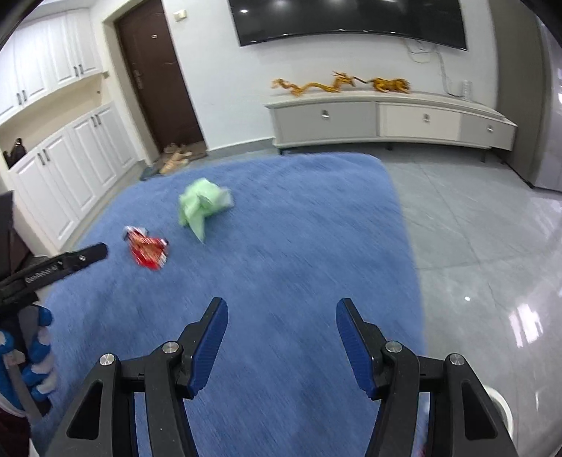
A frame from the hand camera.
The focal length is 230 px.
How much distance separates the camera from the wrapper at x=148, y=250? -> approx. 25.5 cm
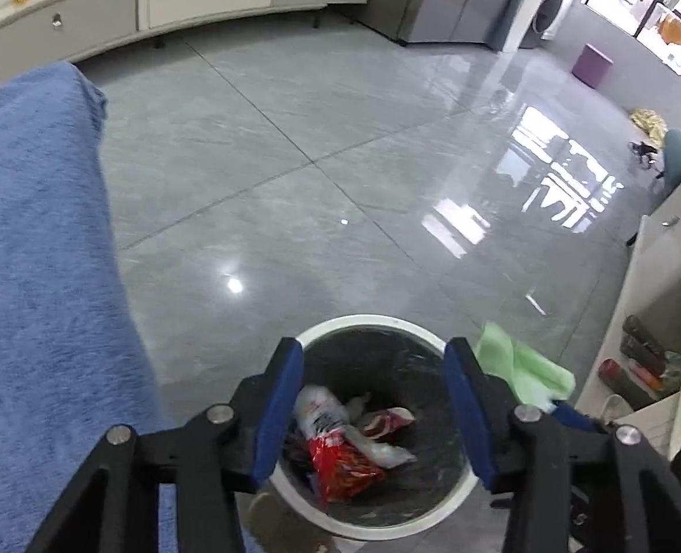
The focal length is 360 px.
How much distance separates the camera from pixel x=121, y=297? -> approx. 17.2 cm
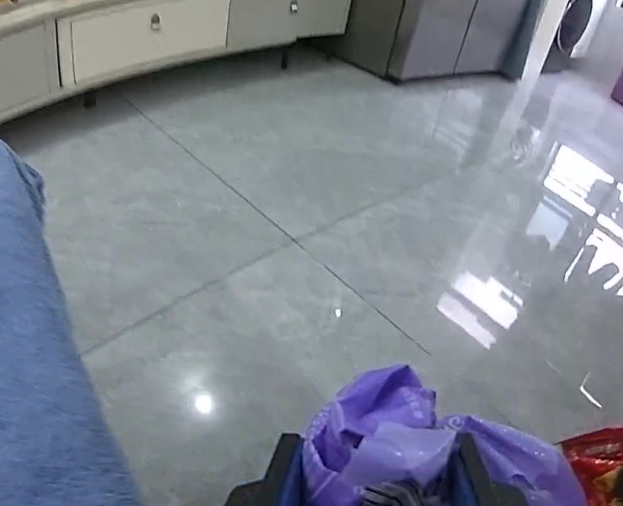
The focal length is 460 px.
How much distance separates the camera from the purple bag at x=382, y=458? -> approx. 9.4 cm
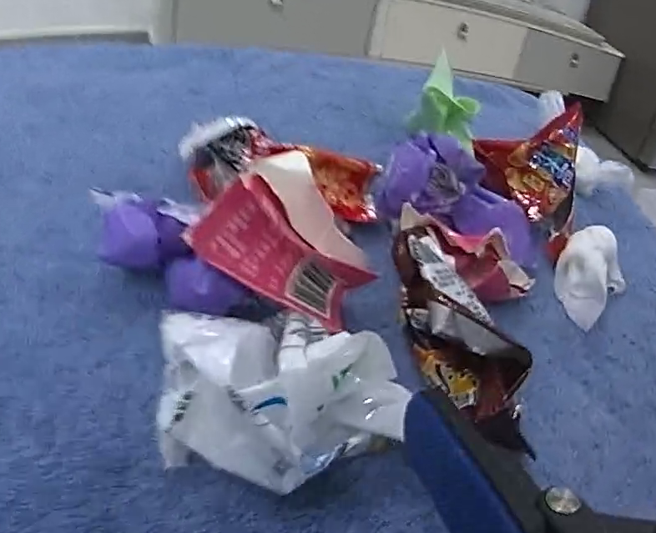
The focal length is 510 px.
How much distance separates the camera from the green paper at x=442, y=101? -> approx. 30.7 cm
